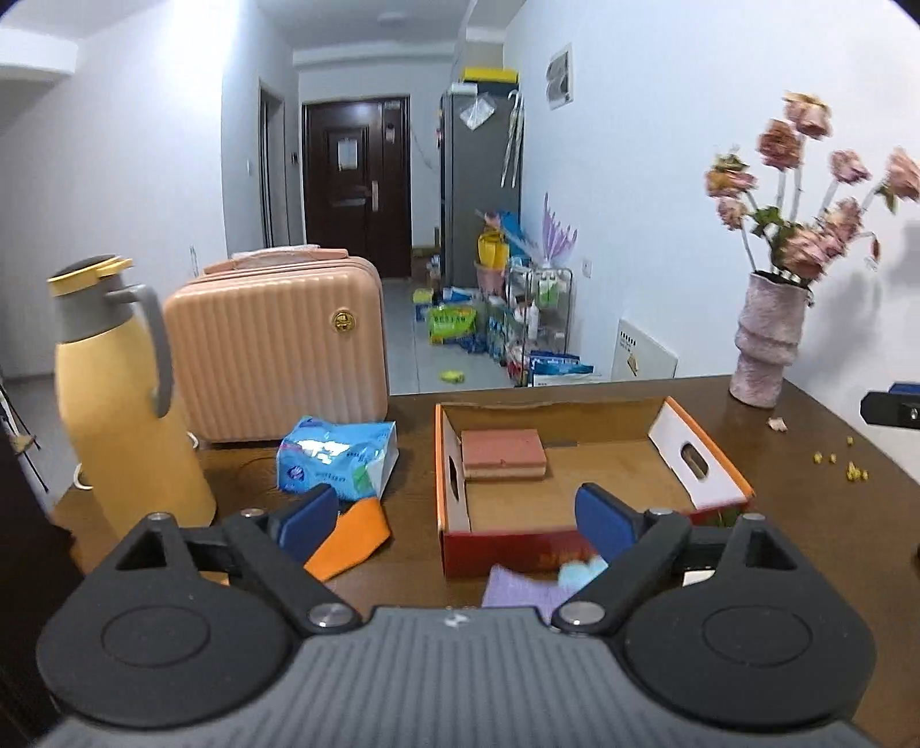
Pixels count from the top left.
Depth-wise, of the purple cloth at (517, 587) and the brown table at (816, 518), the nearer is the purple cloth.
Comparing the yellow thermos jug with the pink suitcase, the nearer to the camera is the yellow thermos jug.
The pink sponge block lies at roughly 510 mm from the camera.
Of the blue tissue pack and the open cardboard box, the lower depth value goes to the blue tissue pack.
